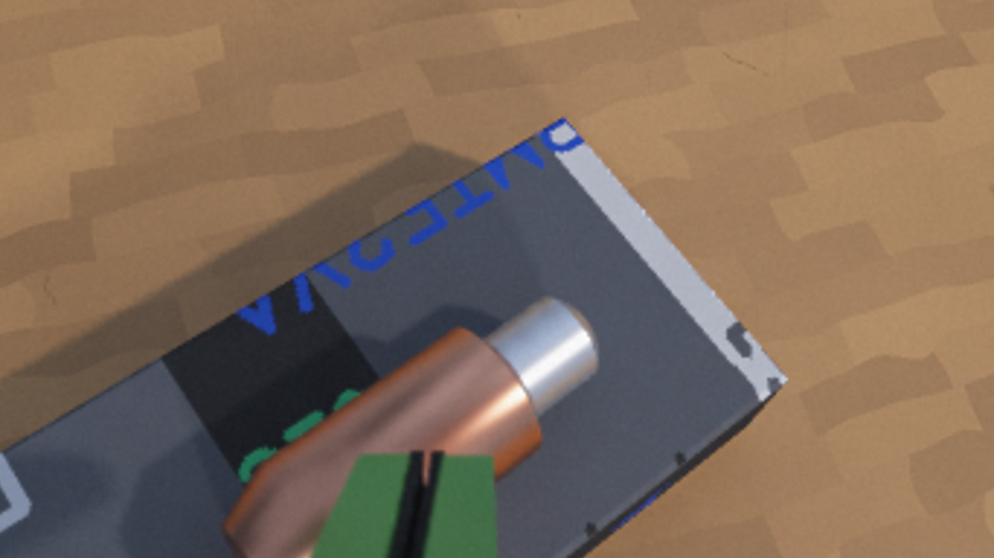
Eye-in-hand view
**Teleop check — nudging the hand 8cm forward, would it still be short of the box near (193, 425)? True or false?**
false

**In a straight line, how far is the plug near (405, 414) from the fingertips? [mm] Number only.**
26

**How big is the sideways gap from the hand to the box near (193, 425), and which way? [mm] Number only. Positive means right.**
-33

